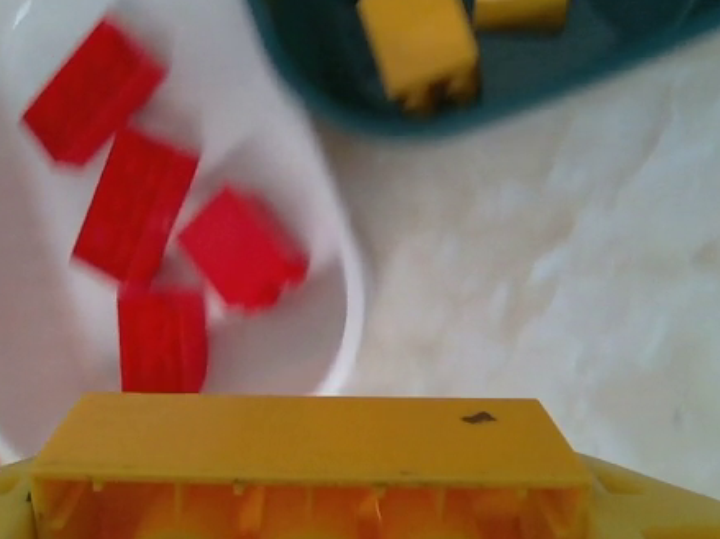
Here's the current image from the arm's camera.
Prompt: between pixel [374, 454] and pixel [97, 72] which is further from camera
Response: pixel [97, 72]

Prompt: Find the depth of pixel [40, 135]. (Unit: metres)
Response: about 0.276 metres

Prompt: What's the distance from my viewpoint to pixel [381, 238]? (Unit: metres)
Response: about 0.264 metres

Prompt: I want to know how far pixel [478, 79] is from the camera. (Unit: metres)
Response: about 0.236 metres

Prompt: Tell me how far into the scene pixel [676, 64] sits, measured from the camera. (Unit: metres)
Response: about 0.237 metres

